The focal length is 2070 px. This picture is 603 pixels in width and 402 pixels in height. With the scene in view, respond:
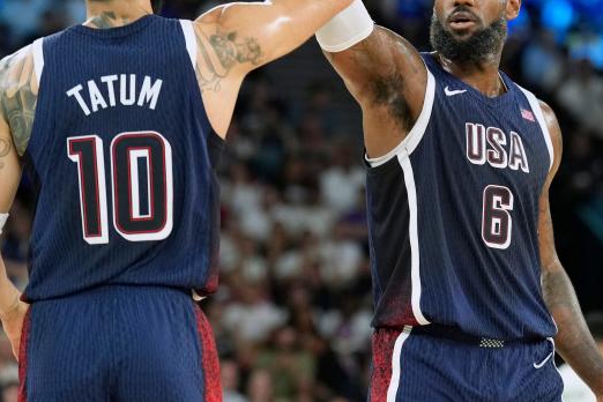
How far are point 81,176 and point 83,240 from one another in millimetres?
179

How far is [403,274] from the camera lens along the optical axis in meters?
6.73

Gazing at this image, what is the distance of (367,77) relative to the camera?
6.69 metres

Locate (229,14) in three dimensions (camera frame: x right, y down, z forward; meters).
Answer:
(-0.21, -0.54, 5.99)

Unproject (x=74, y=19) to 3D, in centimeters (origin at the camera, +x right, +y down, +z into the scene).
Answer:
(-221, -177, 2016)

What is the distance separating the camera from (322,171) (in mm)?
20654

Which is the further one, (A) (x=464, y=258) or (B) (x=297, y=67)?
(B) (x=297, y=67)

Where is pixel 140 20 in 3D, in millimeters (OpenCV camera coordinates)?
(-461, -517, 5918)

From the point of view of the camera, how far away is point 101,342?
5.71 meters

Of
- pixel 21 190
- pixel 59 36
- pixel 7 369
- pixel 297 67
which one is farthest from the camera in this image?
pixel 297 67

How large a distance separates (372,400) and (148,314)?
1.24m

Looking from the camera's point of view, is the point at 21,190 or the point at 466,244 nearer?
the point at 466,244

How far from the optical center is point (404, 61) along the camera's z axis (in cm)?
674

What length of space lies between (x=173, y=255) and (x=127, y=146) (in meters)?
0.33

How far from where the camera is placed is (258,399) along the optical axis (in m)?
17.0

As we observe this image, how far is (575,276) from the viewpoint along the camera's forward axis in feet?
67.7

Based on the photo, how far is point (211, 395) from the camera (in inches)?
232

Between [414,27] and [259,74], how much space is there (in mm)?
2023

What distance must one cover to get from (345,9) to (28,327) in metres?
1.42

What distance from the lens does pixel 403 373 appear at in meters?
6.70

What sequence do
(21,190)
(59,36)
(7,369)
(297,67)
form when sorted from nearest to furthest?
(59,36) → (7,369) → (21,190) → (297,67)

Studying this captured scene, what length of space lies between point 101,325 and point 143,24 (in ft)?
2.84
